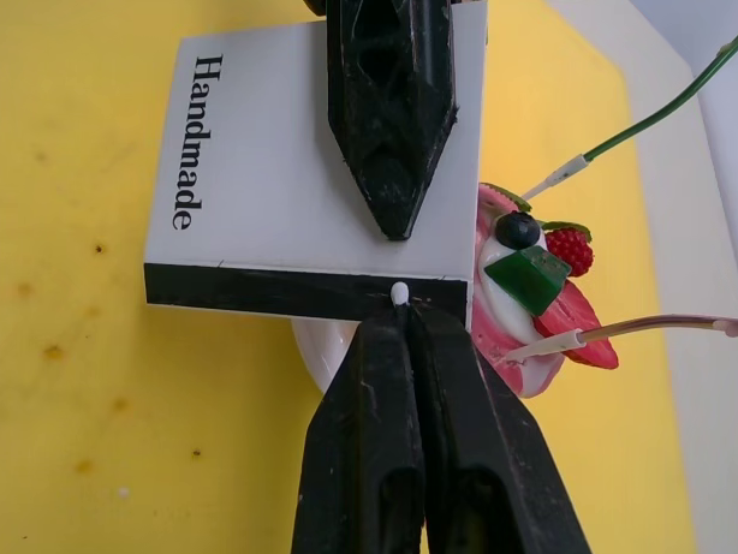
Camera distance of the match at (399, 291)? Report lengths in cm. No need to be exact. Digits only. 11
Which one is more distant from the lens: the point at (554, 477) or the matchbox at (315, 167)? matchbox at (315, 167)
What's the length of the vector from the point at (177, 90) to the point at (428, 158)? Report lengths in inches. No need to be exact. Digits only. 3
